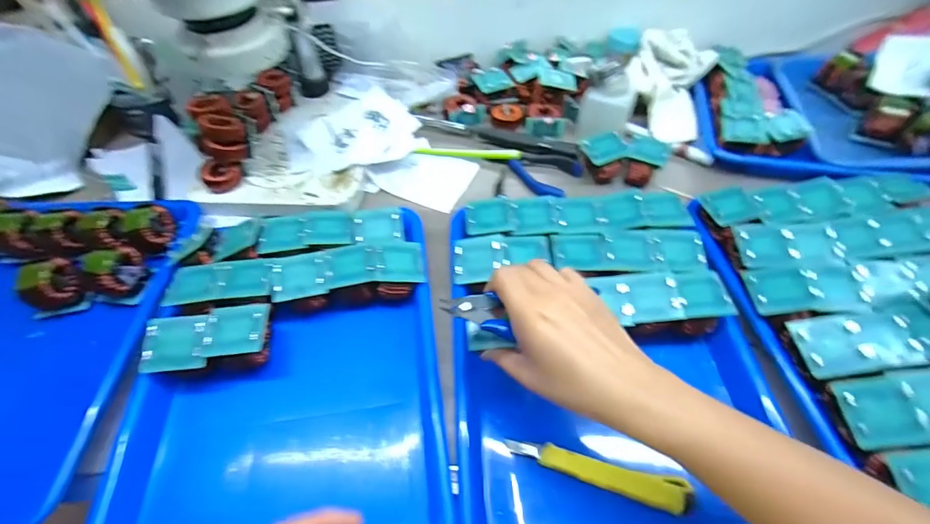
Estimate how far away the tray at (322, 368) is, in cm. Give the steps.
Edges: (89, 518), (454, 518)
Physical size parallel to the image plane ≈ 31.7 cm
Size in the image = 454 - 89 = 365 px
Focal length ≈ 410 px
Depth = focal length * physical size / size in the image = 410 * 31.7 / 365 = 35.6 cm
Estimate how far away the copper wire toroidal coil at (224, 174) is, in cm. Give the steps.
Edges: (199, 176), (243, 176)
Physical size parallel to the image plane ≈ 5.1 cm
Size in the image = 243 - 199 = 44 px
Depth = focal length * physical size / size in the image = 410 * 5.1 / 44 = 47.5 cm
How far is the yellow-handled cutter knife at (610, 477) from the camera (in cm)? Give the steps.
Edges: (506, 439), (690, 500)
Physical size parallel to the image plane ≈ 14.7 cm
Size in the image = sqrt((690 - 506)^2 + (500 - 439)^2) = 194 px
Depth = focal length * physical size / size in the image = 410 * 14.7 / 194 = 31.1 cm
